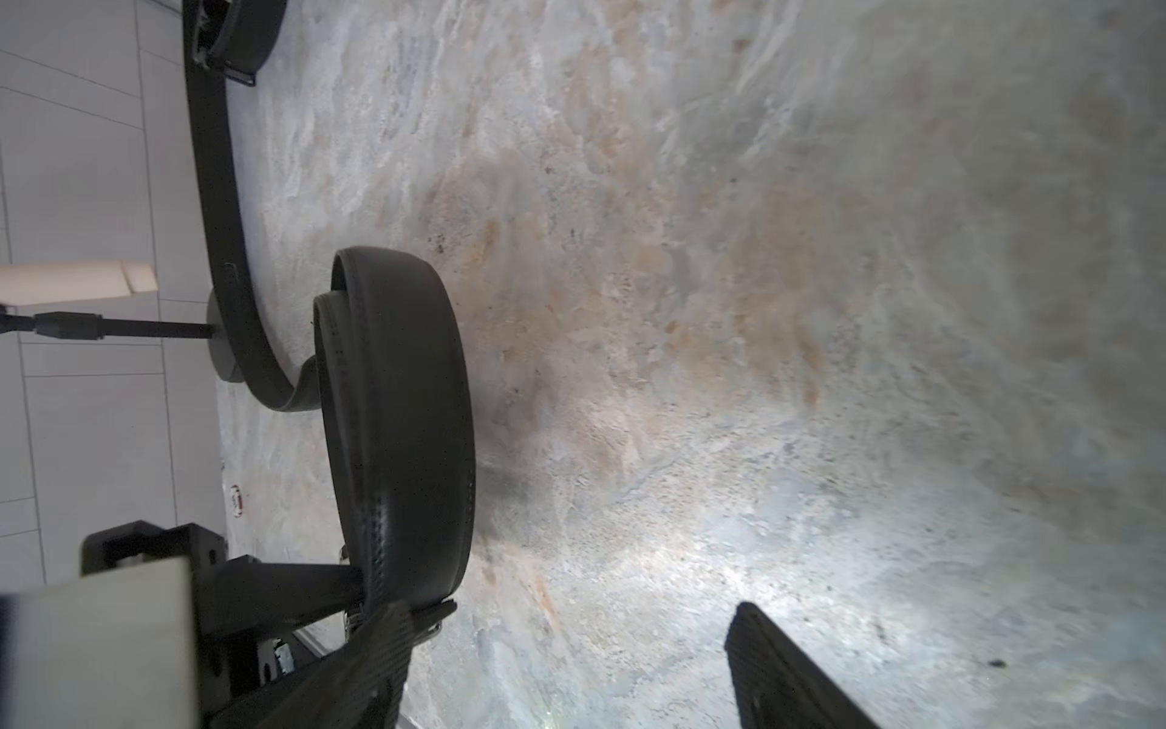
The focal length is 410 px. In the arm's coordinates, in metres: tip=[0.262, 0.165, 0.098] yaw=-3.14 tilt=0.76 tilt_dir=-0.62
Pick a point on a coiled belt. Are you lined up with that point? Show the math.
Coiled belt: at (404, 410)
Spot straight below the gripper: (706, 508)
Offset right in the picture ≈ -0.082 m
Offset up in the picture ≈ 0.038 m
Picture right, in the arm's axes = (cos(yaw), sin(yaw)) = (cos(-3.14), sin(-3.14)) = (-1.000, -0.002)
Picture up, in the arm's axes = (-sin(yaw), cos(yaw)) = (0.002, -1.000)
Move = offset right × picture right + offset up × picture up = -0.082 × (-1.000, -0.002) + 0.038 × (0.002, -1.000) = (0.082, -0.038) m
Goal = tip + move = (0.262, 0.165) + (0.082, -0.038) = (0.344, 0.127) m
Length of the move = √(0.082² + (-0.038)²) = 0.090 m
Lined up (within 0.02 m)? 0.090 ≥ 0.02, so no
